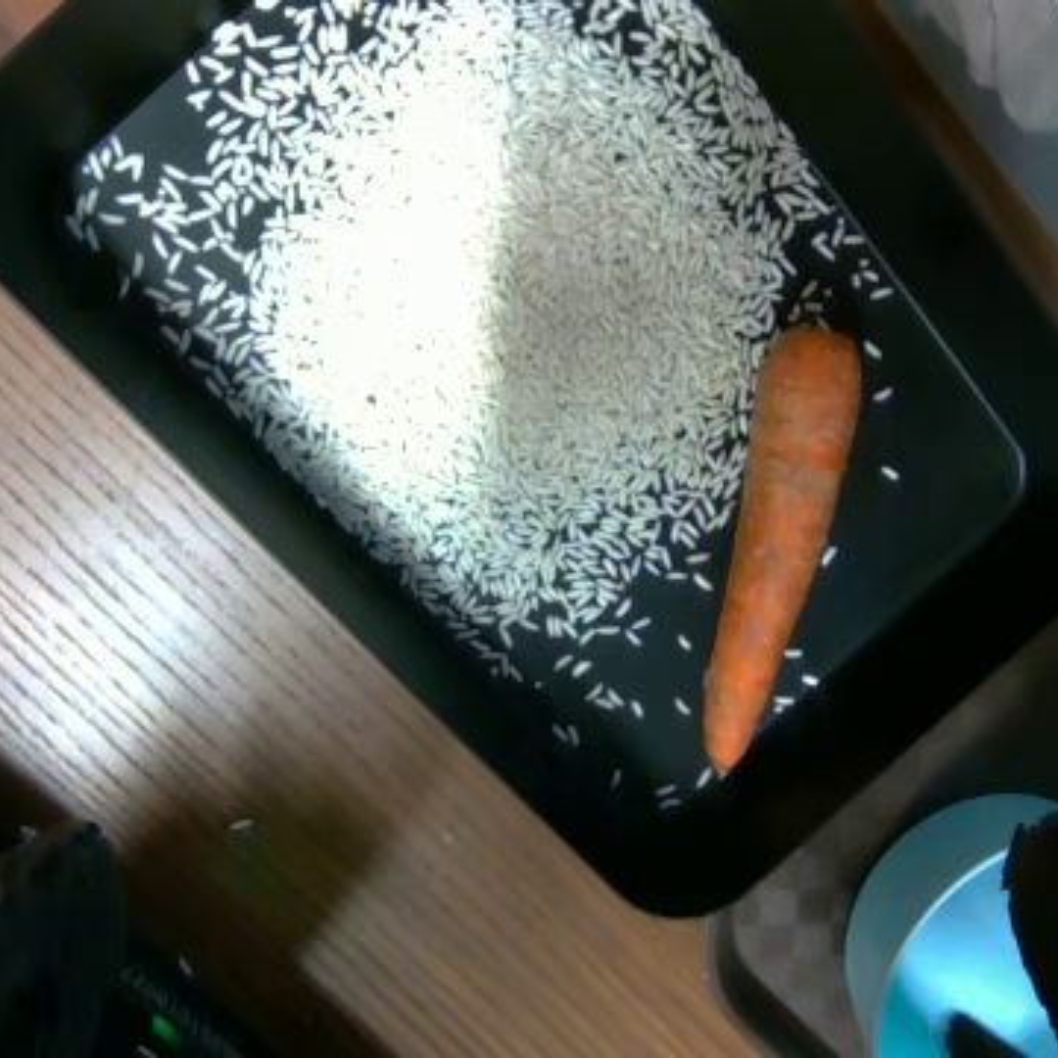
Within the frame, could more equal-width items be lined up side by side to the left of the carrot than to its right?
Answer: yes
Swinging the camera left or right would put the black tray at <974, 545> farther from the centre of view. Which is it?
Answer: left
